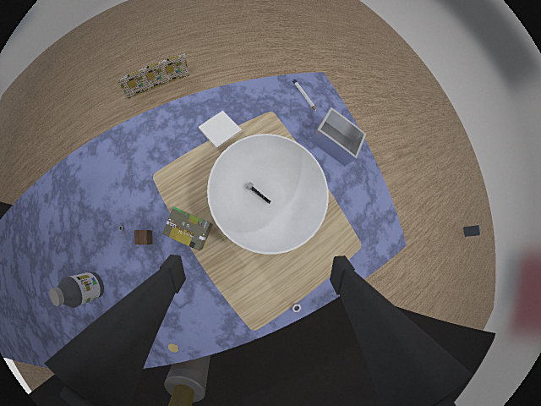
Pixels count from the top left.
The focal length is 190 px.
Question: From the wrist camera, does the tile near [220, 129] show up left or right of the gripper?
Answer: left

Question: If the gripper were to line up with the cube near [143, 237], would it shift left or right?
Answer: left

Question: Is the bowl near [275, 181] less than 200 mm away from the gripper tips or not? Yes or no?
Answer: no

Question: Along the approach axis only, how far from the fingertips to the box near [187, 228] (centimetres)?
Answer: 16.9 cm

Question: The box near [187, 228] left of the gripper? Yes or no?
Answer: yes

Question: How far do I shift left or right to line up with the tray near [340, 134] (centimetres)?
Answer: right: 18.5 cm

